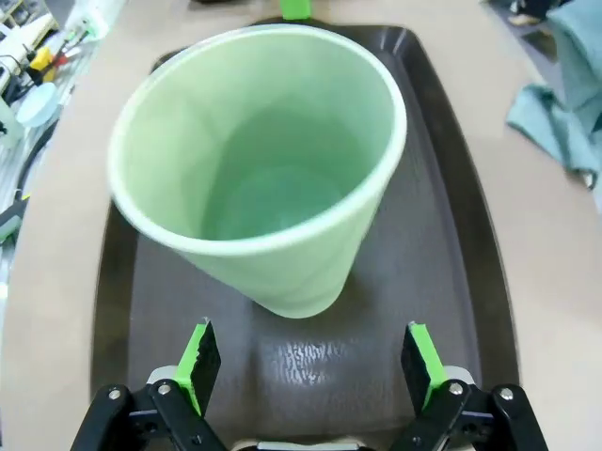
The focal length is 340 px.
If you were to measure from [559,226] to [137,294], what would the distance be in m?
0.344

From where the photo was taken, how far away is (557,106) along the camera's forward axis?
0.259 m

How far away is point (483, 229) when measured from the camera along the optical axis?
217mm

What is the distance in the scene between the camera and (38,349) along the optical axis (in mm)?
229

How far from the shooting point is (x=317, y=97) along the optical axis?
12.6cm

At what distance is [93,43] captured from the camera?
658mm

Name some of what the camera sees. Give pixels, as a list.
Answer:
- pale tumbler [264,179]

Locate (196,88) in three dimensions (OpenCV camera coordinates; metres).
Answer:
(-0.041, -0.054, 0.116)

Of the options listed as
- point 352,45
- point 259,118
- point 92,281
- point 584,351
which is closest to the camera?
point 352,45

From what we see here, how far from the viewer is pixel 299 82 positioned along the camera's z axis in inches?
4.83

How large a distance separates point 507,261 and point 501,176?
0.256 feet

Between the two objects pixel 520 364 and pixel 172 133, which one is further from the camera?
pixel 520 364

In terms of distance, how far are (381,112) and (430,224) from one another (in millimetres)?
154

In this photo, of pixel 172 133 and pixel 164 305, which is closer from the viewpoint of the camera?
pixel 172 133

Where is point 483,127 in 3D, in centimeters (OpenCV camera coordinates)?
(16.6, -9.9, 27.7)

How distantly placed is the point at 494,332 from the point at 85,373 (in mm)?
306

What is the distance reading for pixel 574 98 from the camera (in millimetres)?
233

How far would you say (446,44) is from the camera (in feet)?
1.086
